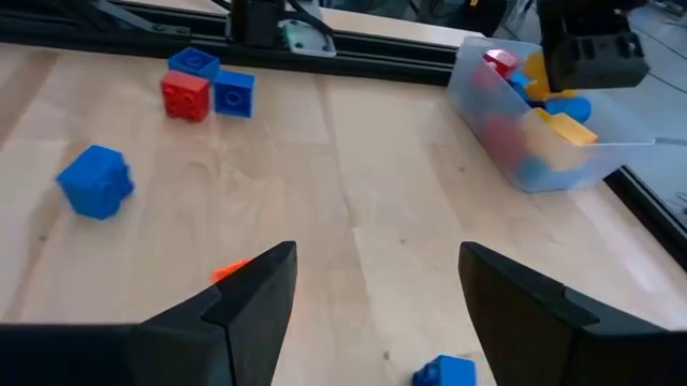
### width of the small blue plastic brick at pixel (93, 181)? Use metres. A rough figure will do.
0.04 m

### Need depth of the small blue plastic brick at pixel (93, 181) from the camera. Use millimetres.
198 mm

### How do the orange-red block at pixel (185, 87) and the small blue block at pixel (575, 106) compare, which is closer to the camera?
The orange-red block

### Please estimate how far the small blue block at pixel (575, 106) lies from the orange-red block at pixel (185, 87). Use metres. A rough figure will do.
0.36 m

